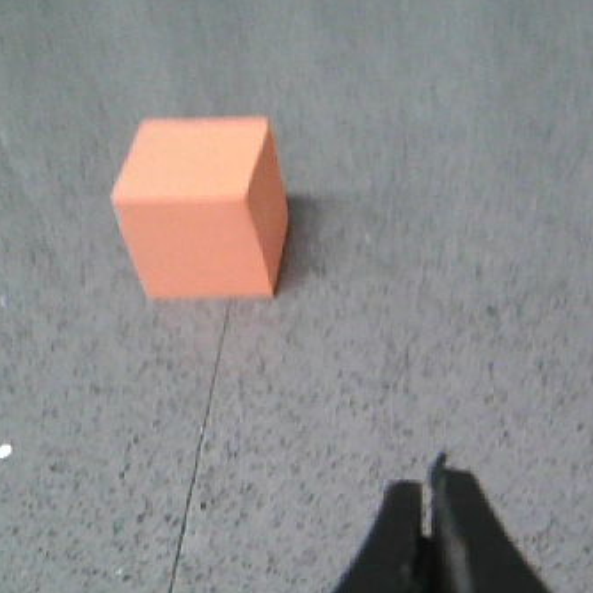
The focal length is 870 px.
the orange cube left-right relation to gripper - left
the orange cube offset from the fingertips along pointing direction - 267 mm
